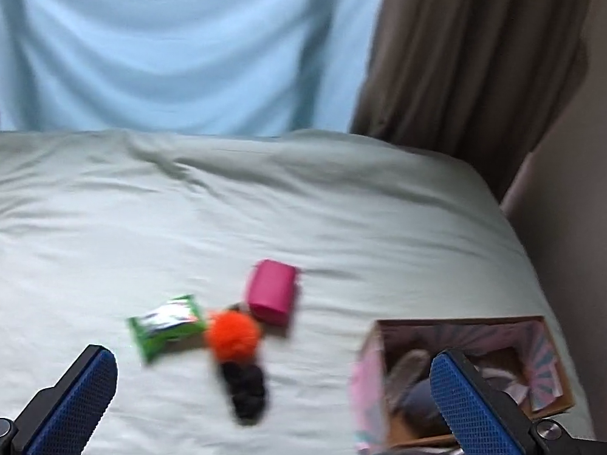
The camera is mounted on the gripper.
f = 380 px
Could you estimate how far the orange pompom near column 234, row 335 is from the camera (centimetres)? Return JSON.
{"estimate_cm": 49.7}
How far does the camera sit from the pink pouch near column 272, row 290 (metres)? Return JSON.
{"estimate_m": 0.573}
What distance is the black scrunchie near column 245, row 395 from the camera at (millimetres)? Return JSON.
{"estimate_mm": 477}
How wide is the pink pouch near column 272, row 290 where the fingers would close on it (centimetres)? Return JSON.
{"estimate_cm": 7.4}
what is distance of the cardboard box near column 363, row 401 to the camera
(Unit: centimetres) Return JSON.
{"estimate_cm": 46.4}
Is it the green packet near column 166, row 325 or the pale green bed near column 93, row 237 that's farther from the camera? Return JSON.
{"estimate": "pale green bed"}
